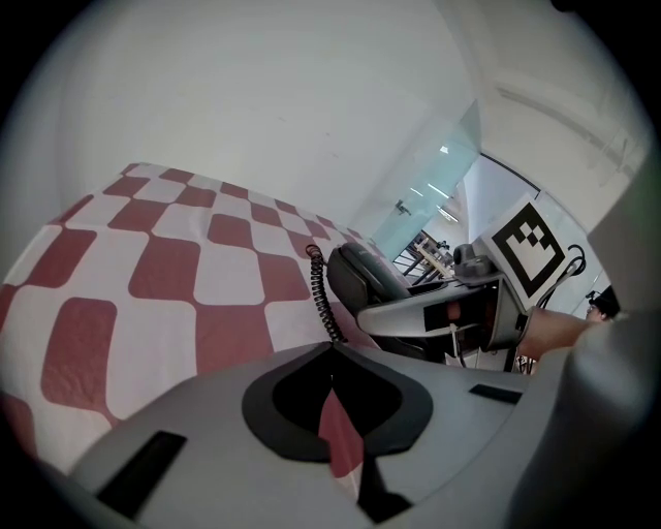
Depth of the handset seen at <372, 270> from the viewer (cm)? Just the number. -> 15.3
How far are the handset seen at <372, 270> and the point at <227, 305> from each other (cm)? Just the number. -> 14.6
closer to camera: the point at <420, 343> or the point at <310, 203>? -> point at <420, 343>
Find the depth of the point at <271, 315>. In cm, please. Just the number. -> 15.3
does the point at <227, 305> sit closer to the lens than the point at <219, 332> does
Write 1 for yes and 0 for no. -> 0
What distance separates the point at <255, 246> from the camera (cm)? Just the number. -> 21.8
